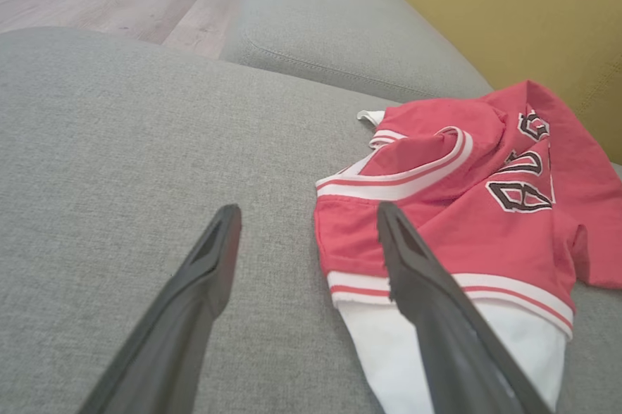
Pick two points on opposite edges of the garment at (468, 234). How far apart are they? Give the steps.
Actual span ≈ 22.9 cm
Opposite edges: (371, 113), (563, 353)
Apparent span = √((563 - 371)² + (353 - 113)²) = 307 px
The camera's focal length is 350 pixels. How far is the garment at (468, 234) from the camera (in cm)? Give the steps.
Depth = focal length × actual span / apparent span = 350 × 22.9 / 307 = 26.1 cm
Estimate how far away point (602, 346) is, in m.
0.21
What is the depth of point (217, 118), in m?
0.28
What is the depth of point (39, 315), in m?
0.14
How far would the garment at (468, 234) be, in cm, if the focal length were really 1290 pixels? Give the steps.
Depth = focal length × actual span / apparent span = 1290 × 22.9 / 307 = 96.2 cm
